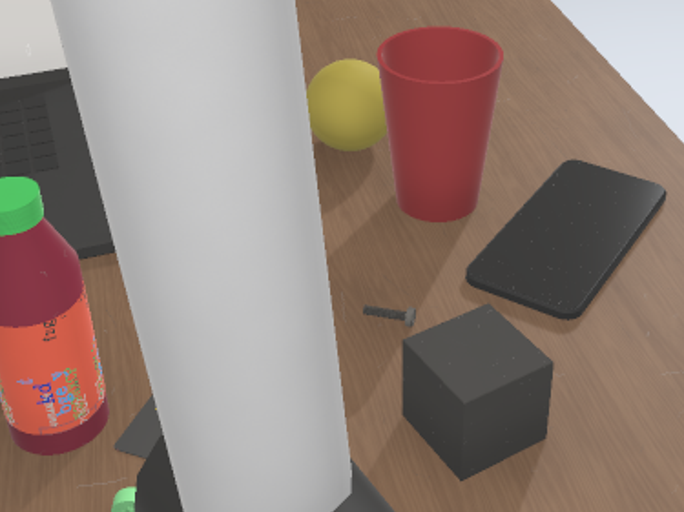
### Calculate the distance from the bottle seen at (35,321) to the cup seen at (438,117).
Approx. 27.8 cm.

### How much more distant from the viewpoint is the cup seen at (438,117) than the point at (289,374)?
Approx. 36.1 cm.

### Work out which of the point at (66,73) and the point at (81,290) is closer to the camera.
The point at (81,290).

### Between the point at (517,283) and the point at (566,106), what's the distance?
Approx. 23.8 cm.

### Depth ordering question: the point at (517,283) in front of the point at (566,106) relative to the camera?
Yes.

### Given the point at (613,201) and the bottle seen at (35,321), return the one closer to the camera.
The bottle seen at (35,321).

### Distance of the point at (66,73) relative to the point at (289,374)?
Approx. 63.6 cm.

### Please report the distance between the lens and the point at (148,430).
Approx. 59.6 cm.

